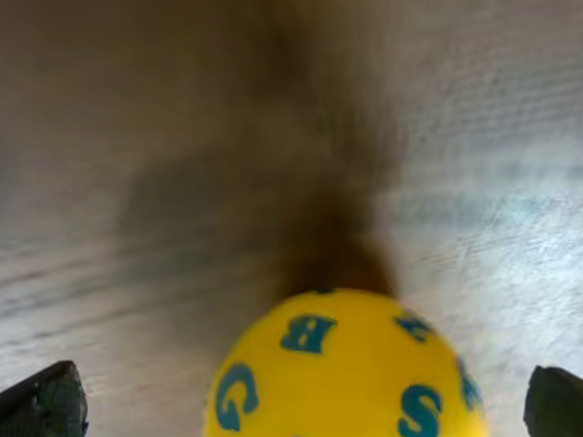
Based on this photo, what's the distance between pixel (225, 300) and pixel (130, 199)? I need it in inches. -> Estimated: 1.6 inches.
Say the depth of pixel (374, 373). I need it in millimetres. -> 91 millimetres.
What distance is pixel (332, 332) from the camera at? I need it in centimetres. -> It's about 9.8 centimetres away.
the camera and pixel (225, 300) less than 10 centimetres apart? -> nope
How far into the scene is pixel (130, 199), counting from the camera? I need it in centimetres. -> Roughly 12.5 centimetres.
